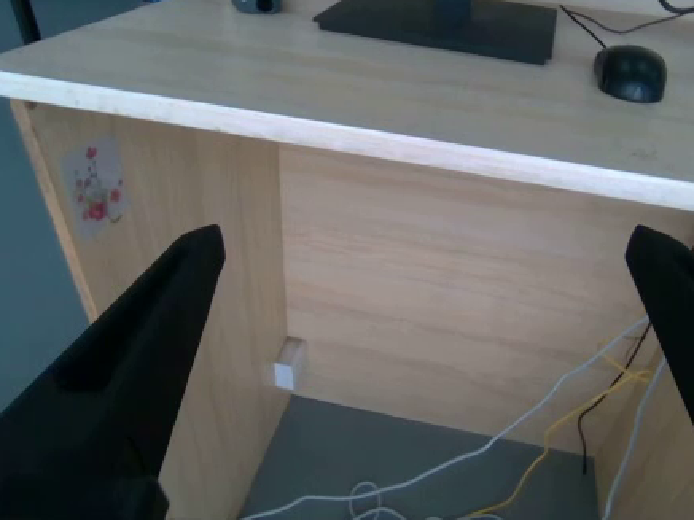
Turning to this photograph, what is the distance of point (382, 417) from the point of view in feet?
3.770

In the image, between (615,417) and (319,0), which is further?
(615,417)

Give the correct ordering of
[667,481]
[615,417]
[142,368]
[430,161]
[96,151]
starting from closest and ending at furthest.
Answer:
[142,368] → [430,161] → [96,151] → [667,481] → [615,417]

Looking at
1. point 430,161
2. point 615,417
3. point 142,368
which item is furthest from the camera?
point 615,417

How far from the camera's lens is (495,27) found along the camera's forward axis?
493 millimetres

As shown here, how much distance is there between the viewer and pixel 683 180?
0.965 ft

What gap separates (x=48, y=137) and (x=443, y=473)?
3.072 ft

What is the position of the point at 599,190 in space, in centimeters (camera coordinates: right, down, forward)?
(15.5, -4.3, 30.9)

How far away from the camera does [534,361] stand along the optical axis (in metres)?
0.975

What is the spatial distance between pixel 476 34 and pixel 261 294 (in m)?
0.576

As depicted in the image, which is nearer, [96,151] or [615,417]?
[96,151]

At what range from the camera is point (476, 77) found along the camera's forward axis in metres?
0.405

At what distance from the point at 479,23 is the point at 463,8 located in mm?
22

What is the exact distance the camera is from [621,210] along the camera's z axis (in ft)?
2.497

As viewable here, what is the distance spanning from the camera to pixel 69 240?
0.496 m

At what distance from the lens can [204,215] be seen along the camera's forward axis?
670mm

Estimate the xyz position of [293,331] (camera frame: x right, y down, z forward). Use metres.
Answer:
(-0.108, 0.150, 1.075)

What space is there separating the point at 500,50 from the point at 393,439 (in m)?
0.883

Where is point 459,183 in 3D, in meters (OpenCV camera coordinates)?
(0.175, -0.117, 0.803)

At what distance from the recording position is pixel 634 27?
0.545 metres

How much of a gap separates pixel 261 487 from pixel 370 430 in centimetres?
24.9

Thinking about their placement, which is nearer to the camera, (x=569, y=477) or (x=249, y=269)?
(x=249, y=269)

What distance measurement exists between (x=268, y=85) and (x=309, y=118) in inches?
2.47
